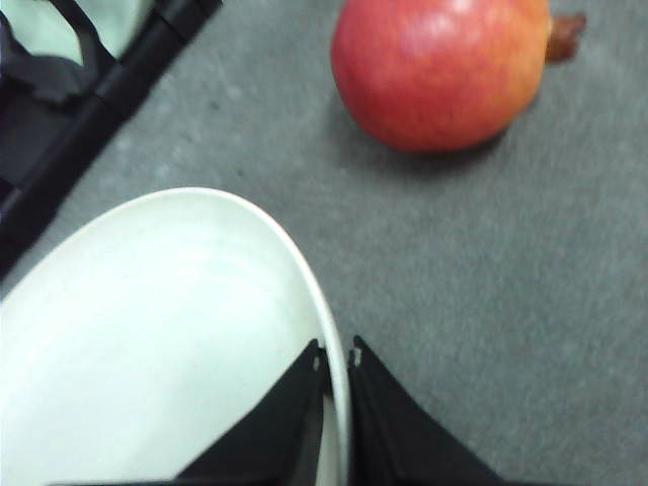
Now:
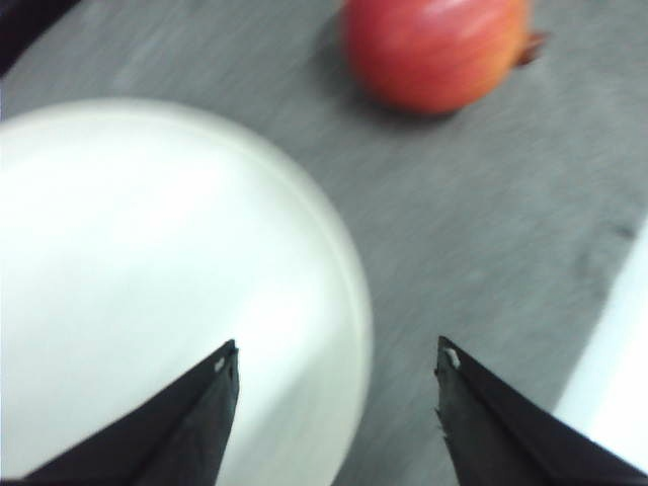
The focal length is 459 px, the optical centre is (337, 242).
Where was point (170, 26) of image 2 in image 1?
[191, 135]
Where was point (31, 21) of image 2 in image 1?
[71, 163]
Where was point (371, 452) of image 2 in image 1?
out of view
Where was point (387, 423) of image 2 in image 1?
out of view
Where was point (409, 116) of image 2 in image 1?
[442, 158]
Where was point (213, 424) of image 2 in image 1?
on the gripper
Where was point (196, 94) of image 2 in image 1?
hidden
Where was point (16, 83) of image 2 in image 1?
[62, 222]
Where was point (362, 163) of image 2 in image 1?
[394, 224]
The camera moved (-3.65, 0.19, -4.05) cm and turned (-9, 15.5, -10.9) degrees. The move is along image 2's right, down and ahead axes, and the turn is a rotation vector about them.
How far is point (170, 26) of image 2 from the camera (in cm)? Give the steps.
Same point in image 1: (191, 135)
Lens distortion: small
With the camera's turn undone = (191, 135) rotated by (9, -15.5, 10.9) degrees = (60, -10)
Parallax in x = 60 - 170 = -110 px
Pixels from centre = 60 - 337 = -277 px
Depth = (focal length * move right - pixels from centre * move ahead) / parallax = (459 * (-3.65) - (-277) * (-4.05)) / (-110) = (-1675.35 - 1121.85) / (-110) = -2797.2 / (-110) = 25.4 cm
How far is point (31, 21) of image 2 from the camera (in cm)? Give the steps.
Same point in image 1: (71, 163)
Lens distortion: small
With the camera's turn undone = (71, 163) rotated by (9, -15.5, 10.9) degrees = (-119, -22)
Parallax in x = -119 - 31 = -150 px
Pixels from centre = -119 - 337 = -456 px
Depth = (focal length * move right - pixels from centre * move ahead) / parallax = (459 * (-3.65) - (-456) * (-4.05)) / (-150) = (-1675.35 - 1846.8) / (-150) = -3522.15 / (-150) = 23.5 cm
